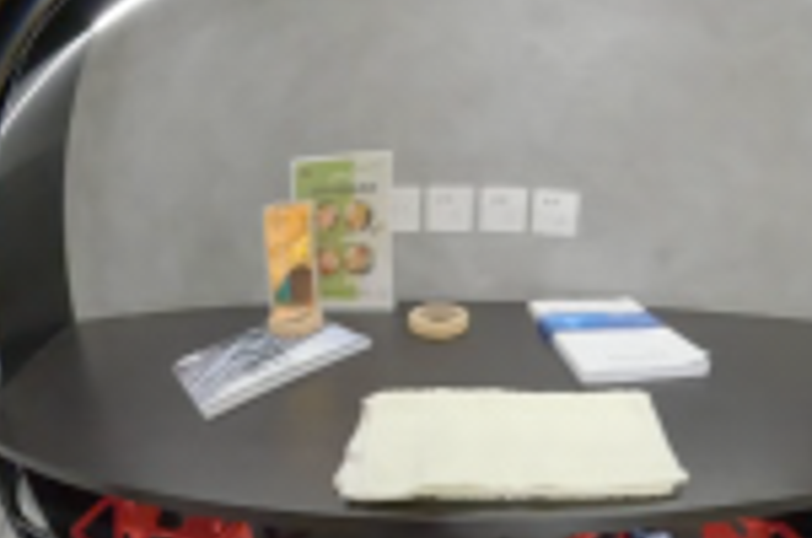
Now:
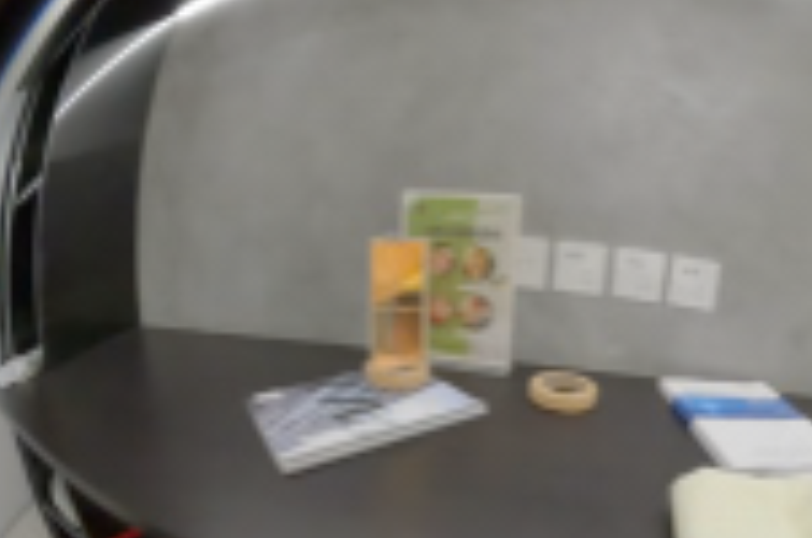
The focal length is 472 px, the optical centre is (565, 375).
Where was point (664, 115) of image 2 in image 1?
[522, 65]
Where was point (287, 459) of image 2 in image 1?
[208, 407]
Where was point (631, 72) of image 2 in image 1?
[492, 29]
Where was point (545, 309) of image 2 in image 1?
[421, 249]
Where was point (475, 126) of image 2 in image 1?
[352, 93]
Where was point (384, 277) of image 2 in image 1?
[277, 239]
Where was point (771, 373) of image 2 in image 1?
[638, 289]
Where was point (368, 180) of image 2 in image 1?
[260, 153]
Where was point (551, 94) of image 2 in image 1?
[418, 56]
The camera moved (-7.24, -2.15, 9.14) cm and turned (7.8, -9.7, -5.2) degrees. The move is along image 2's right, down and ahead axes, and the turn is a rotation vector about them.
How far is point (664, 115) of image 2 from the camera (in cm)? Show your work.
Same point in image 1: (522, 65)
Lens distortion: too large to triangulate
Estimated depth: about 72.0 cm
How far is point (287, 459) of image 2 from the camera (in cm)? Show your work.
Same point in image 1: (208, 407)
Lens distortion: too large to triangulate
Estimated depth: about 46.3 cm
